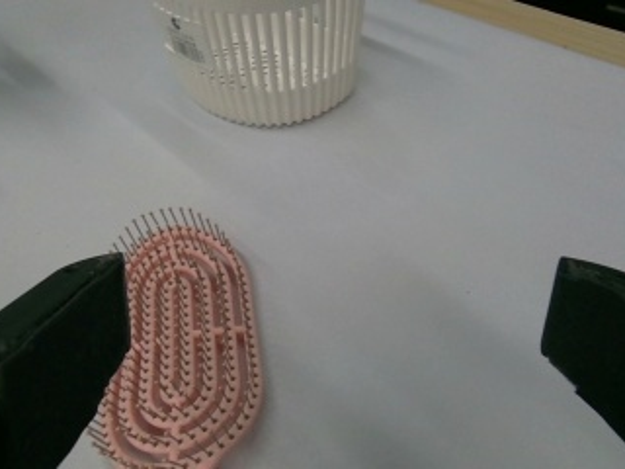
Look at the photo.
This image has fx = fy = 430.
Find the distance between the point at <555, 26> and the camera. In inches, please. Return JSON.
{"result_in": 14.6}
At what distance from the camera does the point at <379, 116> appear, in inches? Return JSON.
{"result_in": 11.9}
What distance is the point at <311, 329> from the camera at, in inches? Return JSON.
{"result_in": 8.2}
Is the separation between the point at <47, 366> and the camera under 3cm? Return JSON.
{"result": false}
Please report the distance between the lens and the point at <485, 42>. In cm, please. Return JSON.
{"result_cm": 35.3}
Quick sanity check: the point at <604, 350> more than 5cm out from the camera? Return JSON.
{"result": true}
